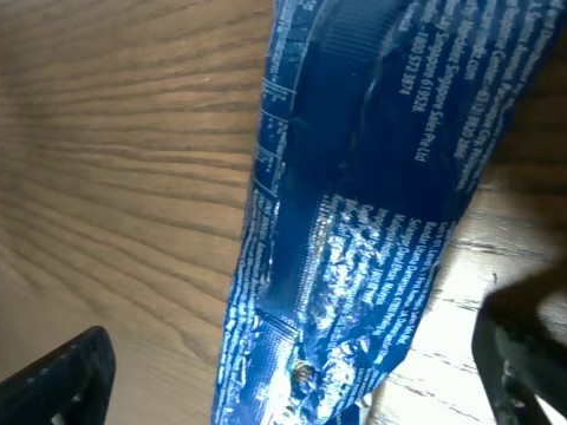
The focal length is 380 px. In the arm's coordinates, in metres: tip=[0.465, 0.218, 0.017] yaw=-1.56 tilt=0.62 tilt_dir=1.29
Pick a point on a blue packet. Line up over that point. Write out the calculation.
Blue packet: at (399, 76)
Where the gripper would land: (290, 345)
Error right in the image ≈ 0.023 m
Error up in the image ≈ 0.064 m
Image right, in the arm's axes = (cos(yaw), sin(yaw)) = (cos(-1.56), sin(-1.56)) = (0.011, -1.000)
Image up, in the arm's axes = (-sin(yaw), cos(yaw)) = (1.000, 0.011)
Move = error right × image right + error up × image up = 0.023 × (0.011, -1.000) + 0.064 × (1.000, 0.011) = (0.064, -0.022) m
Target = tip + move = (0.465, 0.218) + (0.064, -0.022) = (0.529, 0.196) m
Distance to move = √(0.064² + (-0.022)²) = 0.068 m
Already lined up (within 0.02 m)? 0.068 ≥ 0.02, so no
